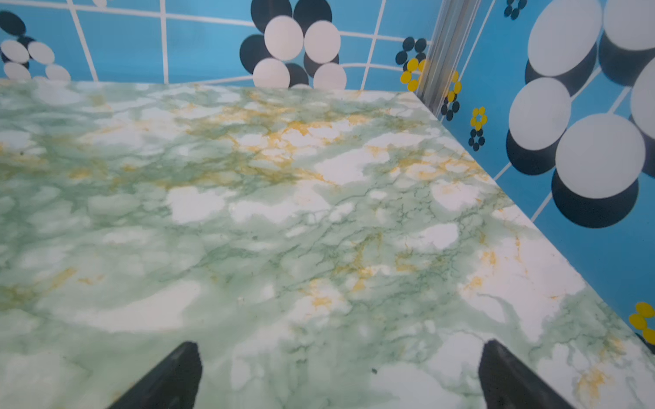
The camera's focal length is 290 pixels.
how much further back is pixel [163, 63] compared to pixel [646, 197]
Use cm. Number only.
16.0

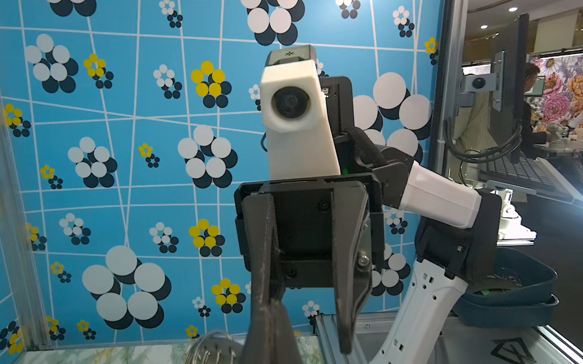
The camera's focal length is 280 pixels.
how much further back is pixel [507, 271] compared to pixel [112, 272]
Use cm. Number only.
19.0

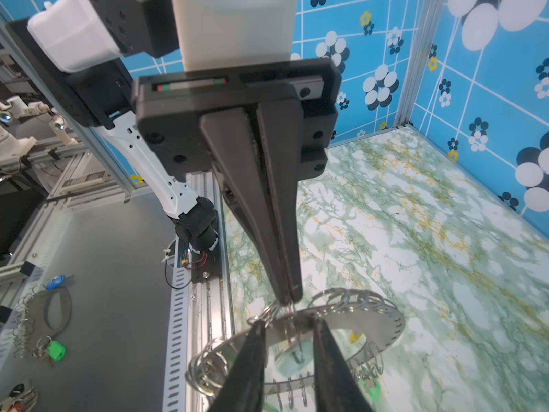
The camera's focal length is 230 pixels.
how much further back is pixel [102, 30] compared to pixel [301, 69]
Use cm. Number only.
11.5

